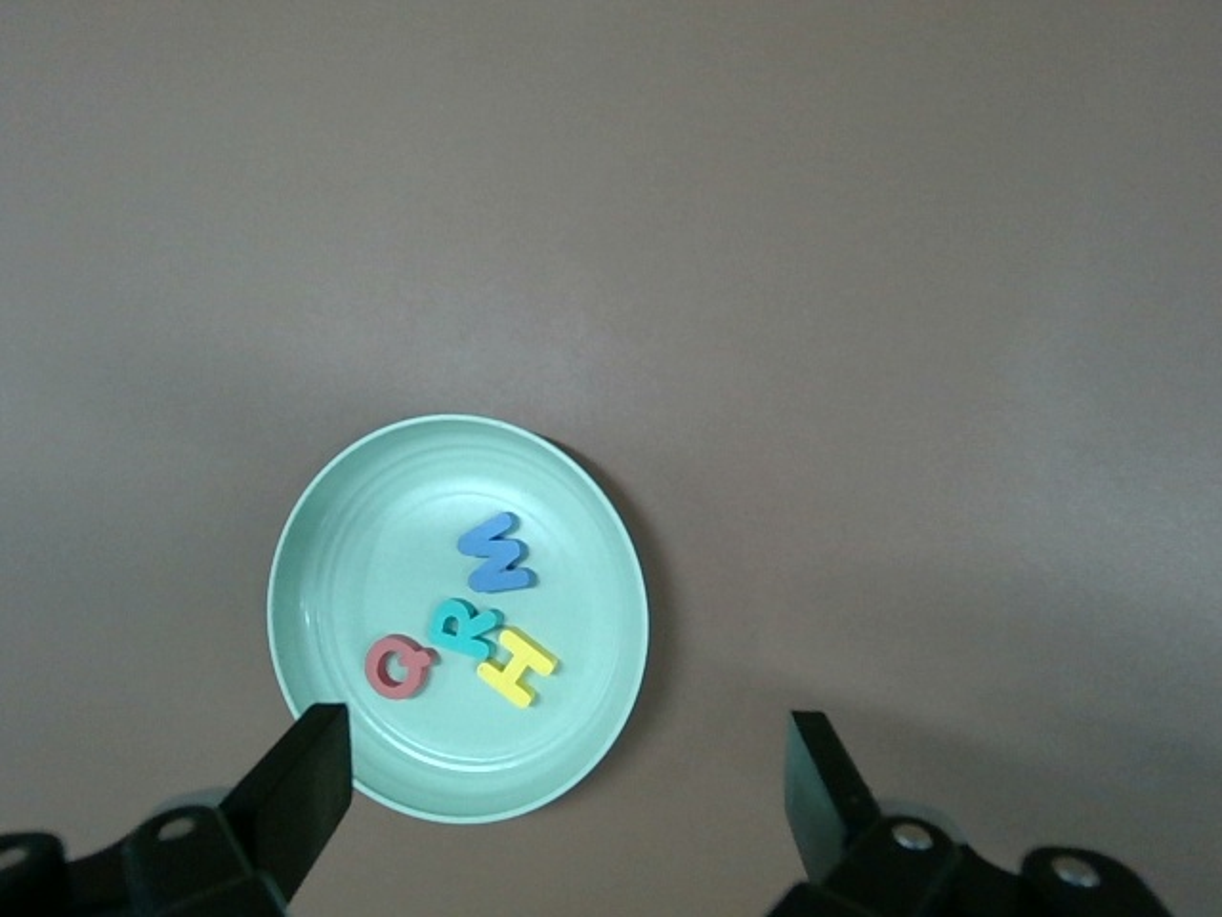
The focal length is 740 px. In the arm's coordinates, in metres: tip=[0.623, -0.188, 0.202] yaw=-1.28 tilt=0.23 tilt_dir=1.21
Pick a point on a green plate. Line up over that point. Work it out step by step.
Green plate: at (367, 564)
Where the gripper would land: (672, 610)
Gap right in the image ≈ -0.161 m
Gap up in the image ≈ 0.023 m
Image right, in the arm's axes = (cos(yaw), sin(yaw)) = (cos(-1.28), sin(-1.28)) = (0.287, -0.958)
Image up, in the arm's axes = (-sin(yaw), cos(yaw)) = (0.958, 0.287)
Move = gap right * image right + gap up * image up = -0.161 * (0.287, -0.958) + 0.023 * (0.958, 0.287) = (-0.024, 0.161) m
Goal = tip + move = (0.623, -0.188) + (-0.024, 0.161) = (0.599, -0.027) m
Distance to move = sqrt((-0.024)^2 + 0.161^2) = 0.163 m
Lined up to begin with (within 0.02 m)? 0.163 >= 0.02, so no
